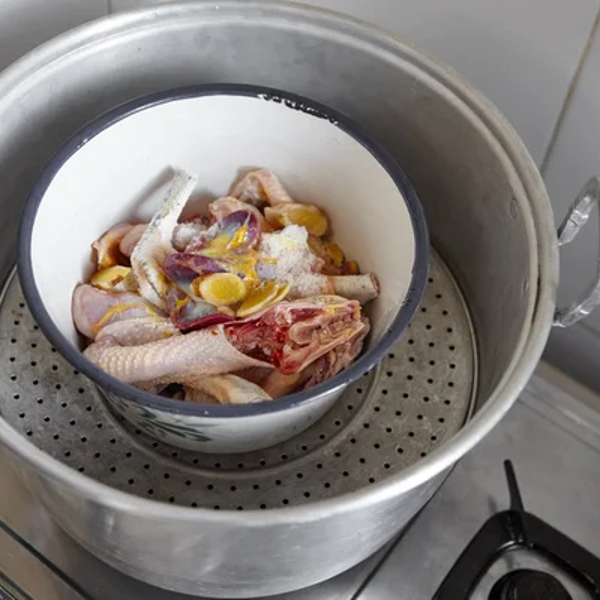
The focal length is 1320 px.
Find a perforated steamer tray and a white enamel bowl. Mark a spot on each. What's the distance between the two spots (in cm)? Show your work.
Perforated steamer tray: pixel (254, 477), depth ≈ 76.5 cm
White enamel bowl: pixel (219, 159), depth ≈ 82.8 cm
Gap in the image plane ≈ 19.2 cm
Depth gap = 82.8 − 76.5 = 6.3 cm
Total distance = √(gap in the image plane² + depth gap²) = √(19.2² + 6.3²) = 20.2 cm
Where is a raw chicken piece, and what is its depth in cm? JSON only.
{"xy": [237, 344], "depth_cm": 74.0}
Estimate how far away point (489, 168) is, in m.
0.77
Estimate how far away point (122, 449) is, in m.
0.78
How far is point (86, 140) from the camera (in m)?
0.77
